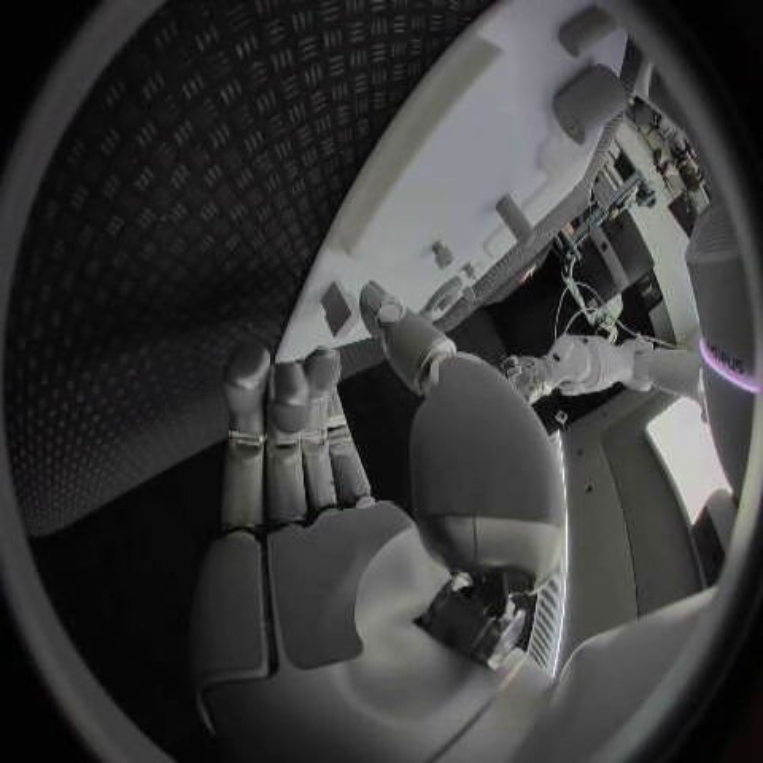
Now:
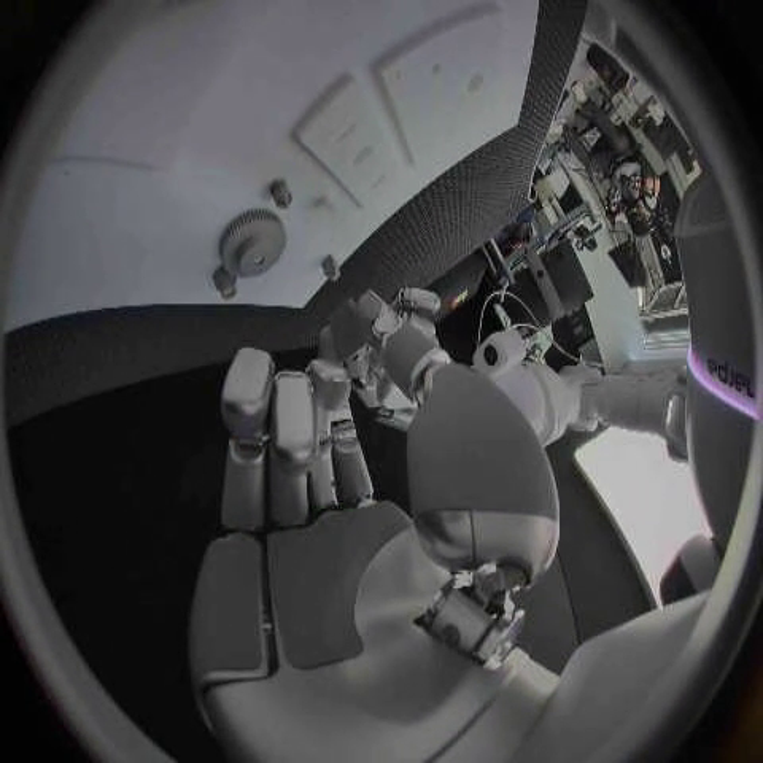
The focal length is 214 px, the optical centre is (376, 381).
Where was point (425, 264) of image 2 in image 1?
[512, 266]
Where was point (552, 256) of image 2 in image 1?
[613, 227]
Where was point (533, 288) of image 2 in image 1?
[598, 260]
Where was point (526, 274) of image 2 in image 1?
[591, 246]
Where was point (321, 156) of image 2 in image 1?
[491, 249]
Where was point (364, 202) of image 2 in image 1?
[497, 257]
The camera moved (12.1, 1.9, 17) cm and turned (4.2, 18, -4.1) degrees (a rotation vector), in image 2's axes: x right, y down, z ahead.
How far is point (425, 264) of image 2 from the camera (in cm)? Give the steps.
Same point in image 1: (512, 266)
Lens distortion: too large to triangulate
Depth by eye ≈ 48.7 cm
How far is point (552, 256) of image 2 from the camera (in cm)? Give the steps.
Same point in image 1: (613, 227)
Lens distortion: too large to triangulate
Depth by eye ≈ 89.4 cm
